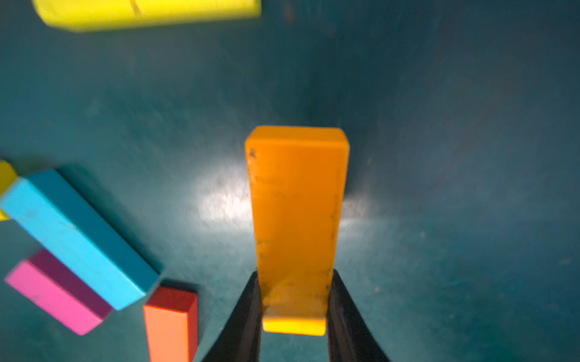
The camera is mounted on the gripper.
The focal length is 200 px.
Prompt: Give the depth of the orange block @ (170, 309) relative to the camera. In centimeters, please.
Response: 13.7

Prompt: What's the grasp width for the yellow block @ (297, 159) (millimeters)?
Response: 29

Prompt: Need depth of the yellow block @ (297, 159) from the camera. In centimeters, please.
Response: 6.1

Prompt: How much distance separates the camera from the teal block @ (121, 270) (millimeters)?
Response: 129

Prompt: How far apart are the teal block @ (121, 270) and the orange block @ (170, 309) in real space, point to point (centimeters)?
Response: 3.9

